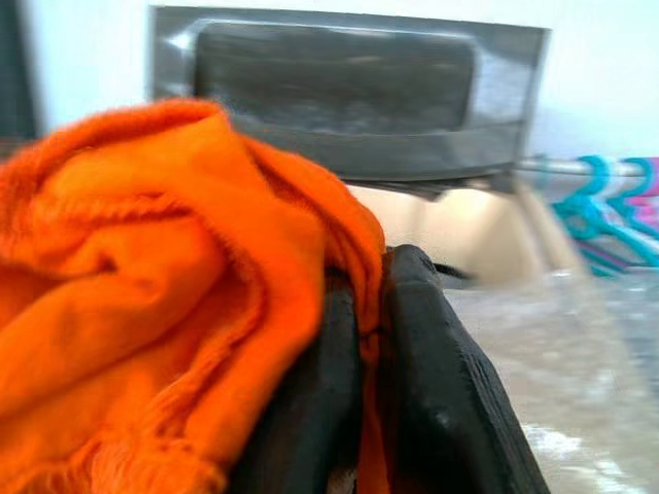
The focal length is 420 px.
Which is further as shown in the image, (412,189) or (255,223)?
(412,189)

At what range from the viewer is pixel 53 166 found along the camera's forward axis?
2.59 inches

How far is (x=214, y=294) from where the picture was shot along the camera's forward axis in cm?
6.6

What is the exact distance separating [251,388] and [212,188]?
0.030 m

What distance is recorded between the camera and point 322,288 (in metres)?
0.067

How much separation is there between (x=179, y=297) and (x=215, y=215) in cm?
1.3

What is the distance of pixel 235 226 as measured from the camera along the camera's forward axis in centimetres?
6.2

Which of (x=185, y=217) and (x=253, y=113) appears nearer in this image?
(x=185, y=217)

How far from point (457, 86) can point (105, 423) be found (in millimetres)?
438

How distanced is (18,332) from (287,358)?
0.128ft

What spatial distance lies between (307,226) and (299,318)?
1.5cm

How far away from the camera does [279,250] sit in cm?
6.3

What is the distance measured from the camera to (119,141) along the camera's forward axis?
0.069 m

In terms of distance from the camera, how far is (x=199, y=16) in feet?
1.504

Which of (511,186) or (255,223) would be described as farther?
(511,186)

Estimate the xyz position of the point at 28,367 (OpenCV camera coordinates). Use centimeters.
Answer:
(-4.3, 1.8, 5.9)

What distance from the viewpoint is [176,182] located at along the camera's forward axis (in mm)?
62

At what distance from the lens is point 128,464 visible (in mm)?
56

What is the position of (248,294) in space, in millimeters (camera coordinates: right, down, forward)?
(-13, 8, 64)

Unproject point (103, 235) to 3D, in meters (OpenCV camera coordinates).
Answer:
(-0.034, -0.001, 0.062)
